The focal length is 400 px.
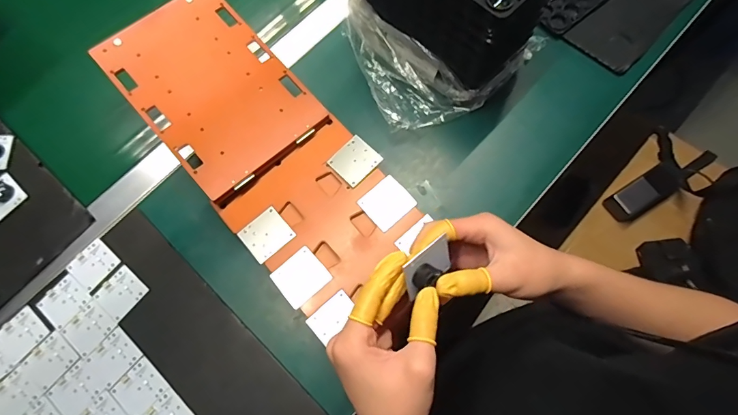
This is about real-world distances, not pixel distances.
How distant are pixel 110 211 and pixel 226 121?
7.44 inches

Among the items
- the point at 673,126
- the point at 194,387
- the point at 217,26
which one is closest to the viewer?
the point at 194,387

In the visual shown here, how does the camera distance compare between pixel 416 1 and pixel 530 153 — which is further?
pixel 530 153

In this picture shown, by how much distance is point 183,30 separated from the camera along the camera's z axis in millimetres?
461

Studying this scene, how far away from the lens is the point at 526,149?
47.0cm

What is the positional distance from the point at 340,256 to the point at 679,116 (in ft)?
5.111

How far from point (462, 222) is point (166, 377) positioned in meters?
0.342

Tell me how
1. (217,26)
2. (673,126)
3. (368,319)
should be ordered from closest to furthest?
(368,319) → (217,26) → (673,126)

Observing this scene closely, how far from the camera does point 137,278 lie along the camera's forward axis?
445 millimetres

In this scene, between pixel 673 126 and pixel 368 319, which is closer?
pixel 368 319

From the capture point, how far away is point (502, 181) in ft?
1.526

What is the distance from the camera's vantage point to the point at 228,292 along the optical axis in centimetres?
43.8

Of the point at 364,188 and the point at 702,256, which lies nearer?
the point at 364,188

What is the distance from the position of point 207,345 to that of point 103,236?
18.2 cm

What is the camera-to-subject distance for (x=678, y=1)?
0.534m

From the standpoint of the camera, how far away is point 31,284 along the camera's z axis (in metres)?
0.445

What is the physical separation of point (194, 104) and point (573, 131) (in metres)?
0.442

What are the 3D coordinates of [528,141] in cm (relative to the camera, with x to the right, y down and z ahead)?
(19.1, -7.9, 47.4)

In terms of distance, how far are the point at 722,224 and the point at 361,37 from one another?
747mm

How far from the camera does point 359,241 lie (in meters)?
0.416

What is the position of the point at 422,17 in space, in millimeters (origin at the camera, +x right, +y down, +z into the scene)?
(58, -206, 429)

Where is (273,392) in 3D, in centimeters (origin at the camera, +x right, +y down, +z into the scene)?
(-9.7, 18.9, 40.4)

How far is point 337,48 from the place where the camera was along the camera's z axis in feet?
1.638
